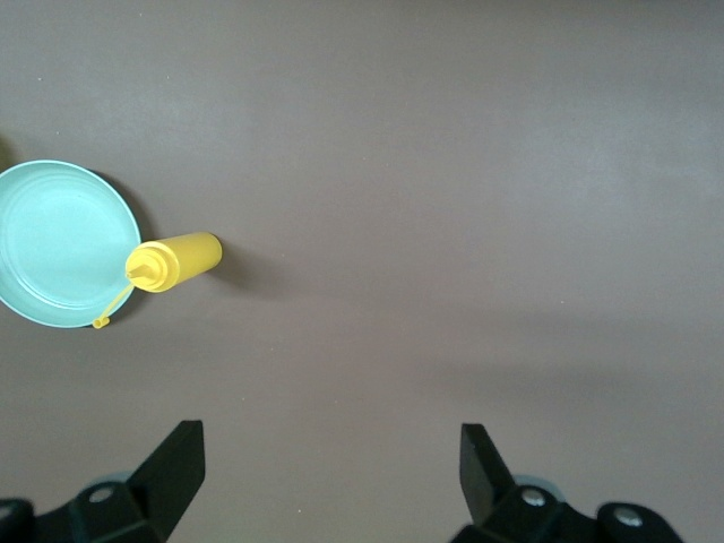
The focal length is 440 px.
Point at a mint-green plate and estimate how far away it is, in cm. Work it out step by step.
Position in the image: (57, 243)
Endpoints: (70, 164), (70, 327)
Span in pixels = 327 - 164 = 163 px
Actual span ≈ 19.7 cm
Depth = focal length * actual span / span in pixels = 440 * 19.7 / 163 = 53.2 cm
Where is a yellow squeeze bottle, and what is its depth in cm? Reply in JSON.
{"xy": [175, 264], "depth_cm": 40.5}
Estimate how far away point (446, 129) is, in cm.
51.2
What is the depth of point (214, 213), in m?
0.532
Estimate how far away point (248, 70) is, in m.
0.503
